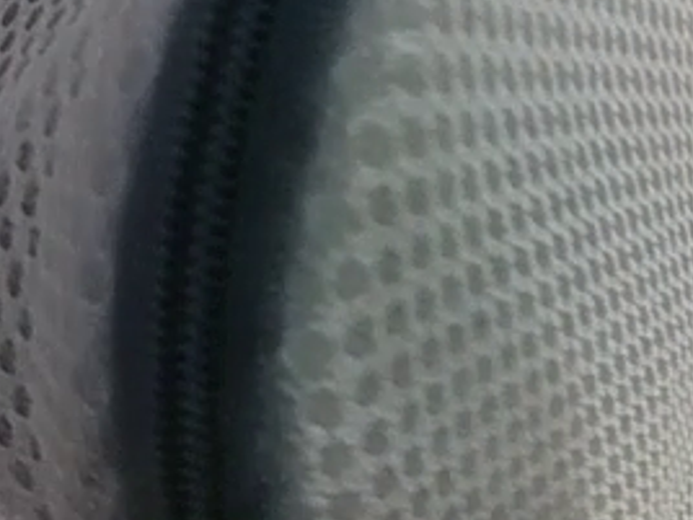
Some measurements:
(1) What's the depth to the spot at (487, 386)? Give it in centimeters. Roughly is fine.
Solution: 7 centimeters
